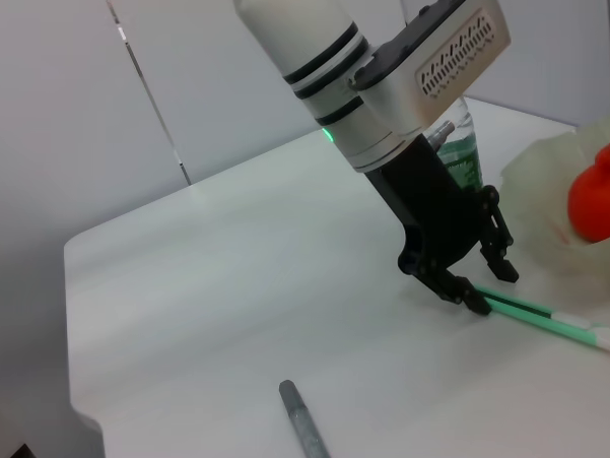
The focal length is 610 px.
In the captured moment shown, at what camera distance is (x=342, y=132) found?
15.70 inches

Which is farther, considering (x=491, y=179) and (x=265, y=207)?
(x=265, y=207)

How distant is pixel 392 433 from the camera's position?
1.333 ft

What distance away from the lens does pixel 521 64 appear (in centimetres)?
73.5

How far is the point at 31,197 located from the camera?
33.19 inches

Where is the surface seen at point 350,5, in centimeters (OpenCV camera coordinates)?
(6.6, -32.5, 89.6)

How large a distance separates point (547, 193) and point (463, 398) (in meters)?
0.233

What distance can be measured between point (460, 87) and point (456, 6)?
44mm

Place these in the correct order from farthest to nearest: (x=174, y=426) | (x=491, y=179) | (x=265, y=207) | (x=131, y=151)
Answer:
1. (x=131, y=151)
2. (x=265, y=207)
3. (x=491, y=179)
4. (x=174, y=426)

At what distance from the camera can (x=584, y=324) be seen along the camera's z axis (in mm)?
433

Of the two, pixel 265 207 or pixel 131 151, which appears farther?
pixel 131 151

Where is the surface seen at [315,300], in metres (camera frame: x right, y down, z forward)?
(0.009, 0.065, 0.561)

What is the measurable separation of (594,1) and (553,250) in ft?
0.837

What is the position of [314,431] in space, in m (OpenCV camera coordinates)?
(0.006, 0.136, 0.417)

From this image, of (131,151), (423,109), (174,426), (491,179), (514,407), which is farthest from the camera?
(131,151)

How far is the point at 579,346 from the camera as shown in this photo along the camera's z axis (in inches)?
16.58

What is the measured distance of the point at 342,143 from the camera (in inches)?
15.96

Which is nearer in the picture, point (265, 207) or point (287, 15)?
point (287, 15)

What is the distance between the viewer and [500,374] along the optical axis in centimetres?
42.1

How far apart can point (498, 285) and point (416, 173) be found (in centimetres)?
14.6

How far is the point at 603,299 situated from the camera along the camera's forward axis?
45.3 centimetres

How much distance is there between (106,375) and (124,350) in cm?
3.1

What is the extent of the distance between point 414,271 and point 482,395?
9.5cm
